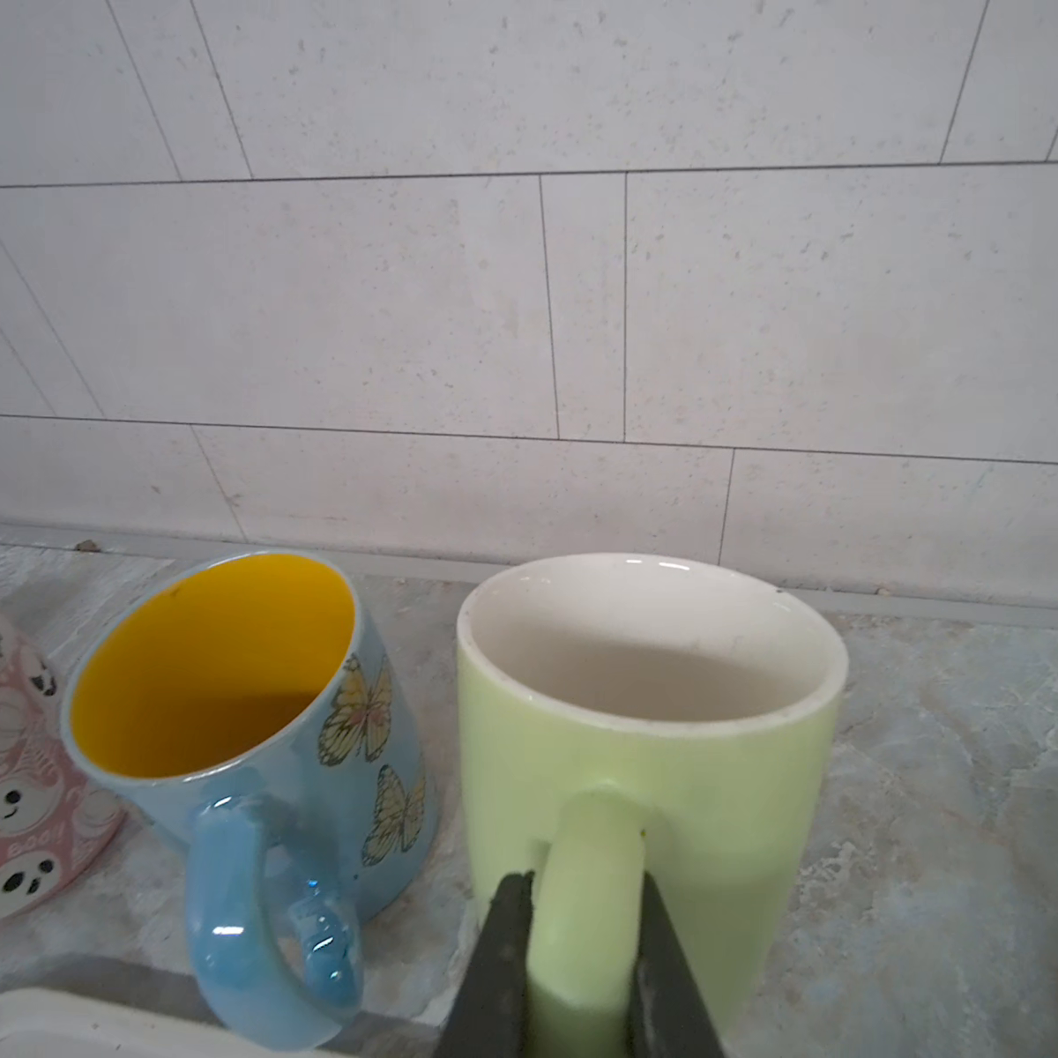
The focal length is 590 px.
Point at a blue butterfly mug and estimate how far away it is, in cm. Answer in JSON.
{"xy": [235, 714], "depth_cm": 22.0}
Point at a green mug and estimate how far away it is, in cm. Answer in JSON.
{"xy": [671, 799], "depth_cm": 9.3}
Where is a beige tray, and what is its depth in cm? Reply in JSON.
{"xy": [30, 1023], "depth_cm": 21.1}
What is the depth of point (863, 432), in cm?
30.5
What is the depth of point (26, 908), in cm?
23.5
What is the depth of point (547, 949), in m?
0.07
